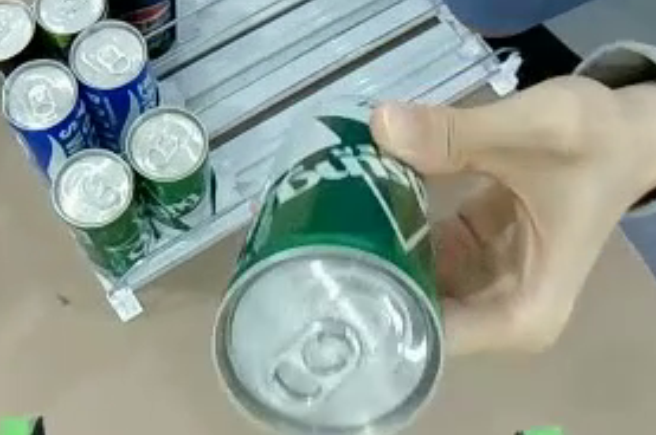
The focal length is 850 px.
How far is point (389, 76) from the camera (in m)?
0.696
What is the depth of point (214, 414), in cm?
61.4
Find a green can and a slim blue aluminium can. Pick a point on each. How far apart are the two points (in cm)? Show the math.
Green can: at (93, 197), depth ≈ 52.0 cm
Slim blue aluminium can: at (41, 102), depth ≈ 53.7 cm
Difference in the image plane ≈ 7.3 cm
Depth difference = 53.7 − 52.0 = 1.7 cm
Distance = √(difference in the image plane² + depth difference²) = √(7.3² + 1.7²) = 7.5 cm
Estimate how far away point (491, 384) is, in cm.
61.9
